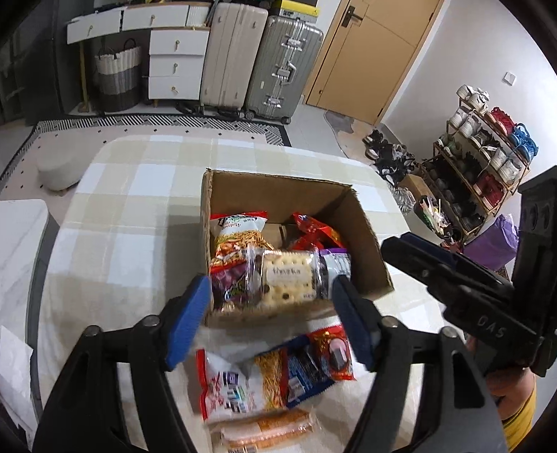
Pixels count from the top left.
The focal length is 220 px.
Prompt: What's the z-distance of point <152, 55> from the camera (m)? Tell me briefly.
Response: Approximately 0.95 m.

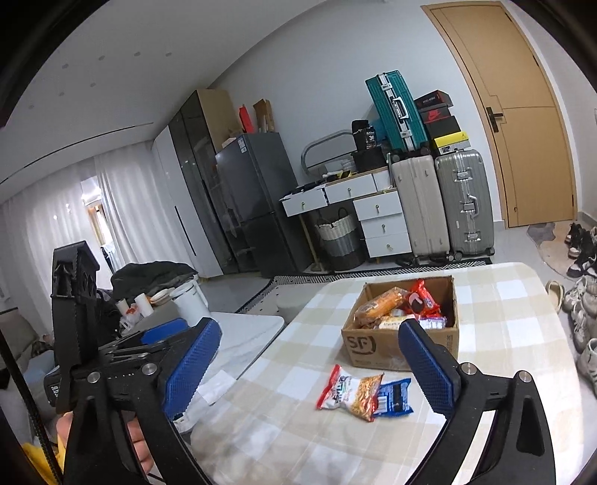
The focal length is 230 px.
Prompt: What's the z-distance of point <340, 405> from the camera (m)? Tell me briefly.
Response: Approximately 0.34 m.

